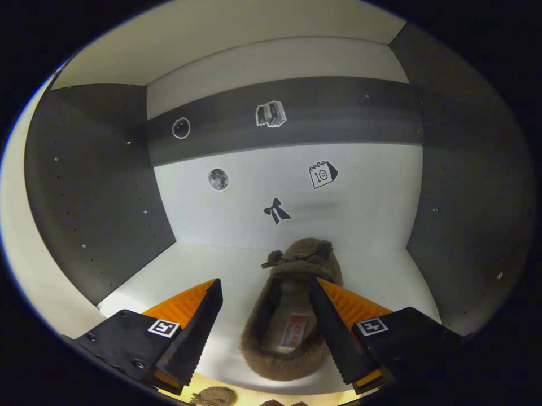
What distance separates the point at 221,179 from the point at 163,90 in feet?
0.88

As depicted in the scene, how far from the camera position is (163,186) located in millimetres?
336

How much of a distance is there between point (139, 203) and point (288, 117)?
12.87 inches

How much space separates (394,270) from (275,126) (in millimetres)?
319

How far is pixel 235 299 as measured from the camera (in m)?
0.21

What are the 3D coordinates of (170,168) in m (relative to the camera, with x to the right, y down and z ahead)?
(-0.201, -0.079, 0.315)

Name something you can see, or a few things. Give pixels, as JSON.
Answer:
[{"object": "brown fuzzy shoe", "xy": [279, 344]}]

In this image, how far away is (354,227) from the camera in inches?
10.76

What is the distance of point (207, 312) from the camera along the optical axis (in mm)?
93

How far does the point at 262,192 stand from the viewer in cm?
28.9

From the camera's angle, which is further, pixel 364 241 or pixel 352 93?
pixel 364 241

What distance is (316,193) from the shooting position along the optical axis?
0.27 metres

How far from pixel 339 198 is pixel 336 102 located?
166 mm

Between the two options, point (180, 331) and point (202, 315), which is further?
point (202, 315)

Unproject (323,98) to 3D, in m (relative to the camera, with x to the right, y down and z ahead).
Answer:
(0.077, -0.172, 0.213)

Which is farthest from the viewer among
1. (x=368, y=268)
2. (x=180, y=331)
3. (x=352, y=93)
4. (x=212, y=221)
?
(x=212, y=221)

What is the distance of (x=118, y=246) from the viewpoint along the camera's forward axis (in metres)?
0.23

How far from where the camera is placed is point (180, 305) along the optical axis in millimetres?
87
